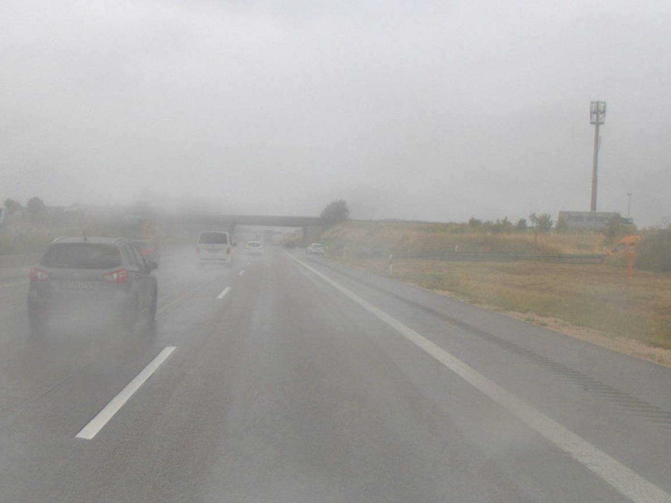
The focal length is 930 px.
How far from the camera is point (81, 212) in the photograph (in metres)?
13.3

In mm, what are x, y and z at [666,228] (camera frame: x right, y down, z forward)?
(22054, -1477, 62770)

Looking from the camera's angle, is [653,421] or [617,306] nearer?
[653,421]

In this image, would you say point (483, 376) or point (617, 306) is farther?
point (617, 306)

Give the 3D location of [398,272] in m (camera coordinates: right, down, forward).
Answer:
(3.09, 0.98, 46.07)

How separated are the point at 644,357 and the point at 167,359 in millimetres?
6366

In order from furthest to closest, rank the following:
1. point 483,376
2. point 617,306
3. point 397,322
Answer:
1. point 617,306
2. point 397,322
3. point 483,376

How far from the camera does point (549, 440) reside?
290 inches

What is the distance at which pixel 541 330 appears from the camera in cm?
1630

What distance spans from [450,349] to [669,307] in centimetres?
1196

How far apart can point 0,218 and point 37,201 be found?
556mm

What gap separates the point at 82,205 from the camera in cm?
1332

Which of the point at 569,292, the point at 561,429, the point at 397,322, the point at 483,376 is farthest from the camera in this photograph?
the point at 569,292

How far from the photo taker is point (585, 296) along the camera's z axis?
2894 cm

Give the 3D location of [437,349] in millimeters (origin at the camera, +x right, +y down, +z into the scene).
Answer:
(1448, 1333, 13360)

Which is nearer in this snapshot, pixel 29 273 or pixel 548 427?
pixel 548 427

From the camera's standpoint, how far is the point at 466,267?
53.9 m

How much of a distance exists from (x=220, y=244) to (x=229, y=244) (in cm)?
47

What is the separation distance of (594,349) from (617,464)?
7538mm

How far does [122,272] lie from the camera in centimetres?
1341

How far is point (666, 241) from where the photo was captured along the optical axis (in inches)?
2370

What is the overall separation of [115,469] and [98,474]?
143 millimetres

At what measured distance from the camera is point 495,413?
8.43 m
